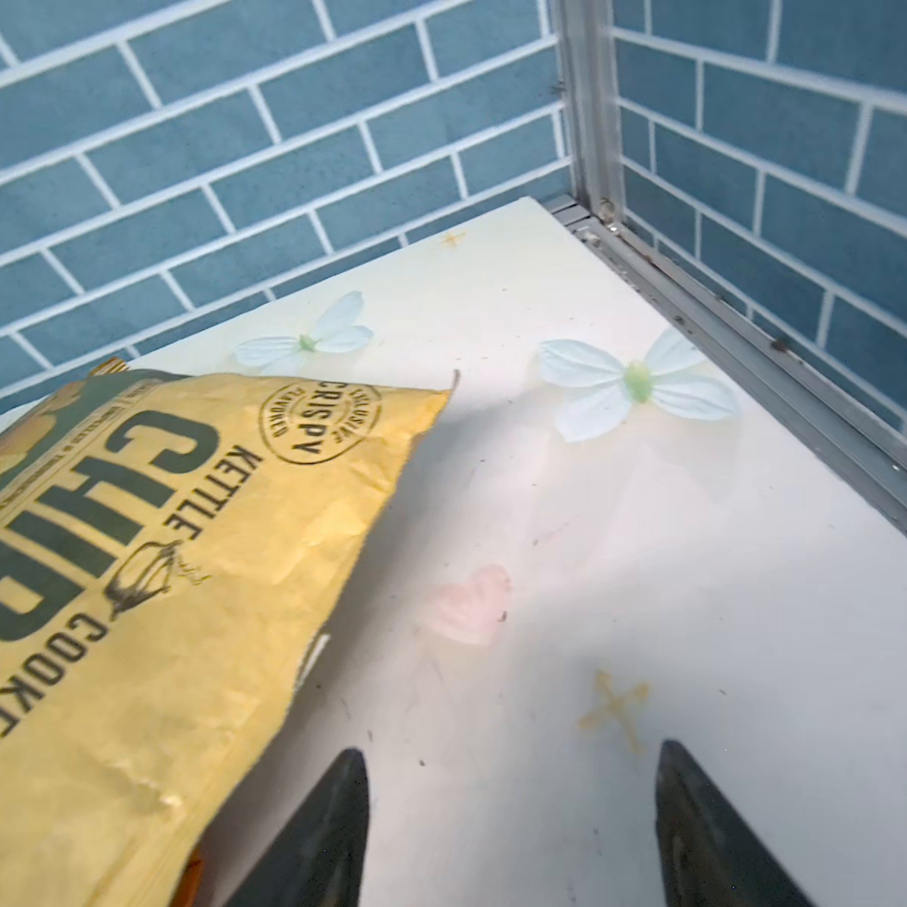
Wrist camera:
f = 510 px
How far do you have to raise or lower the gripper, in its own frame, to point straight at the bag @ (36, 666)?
down: 2.1 cm
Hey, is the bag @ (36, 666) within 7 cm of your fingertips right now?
no
